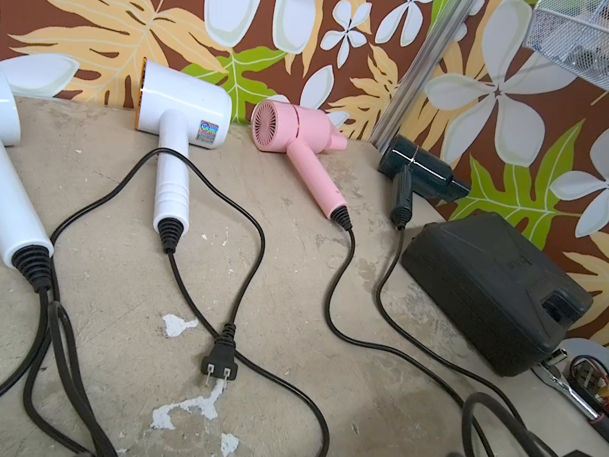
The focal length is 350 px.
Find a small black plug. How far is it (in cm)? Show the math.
Location: (218, 364)
Edges: (217, 378), (227, 323)
Span in the image = sqrt((227 - 217)^2 + (378 - 323)^2) = 56 px
Actual span ≈ 4.4 cm
Distance = focal length * actual span / span in the image = 350 * 4.4 / 56 = 27.5 cm
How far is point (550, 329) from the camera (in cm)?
39.4
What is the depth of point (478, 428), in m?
0.345
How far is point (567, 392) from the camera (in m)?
0.432
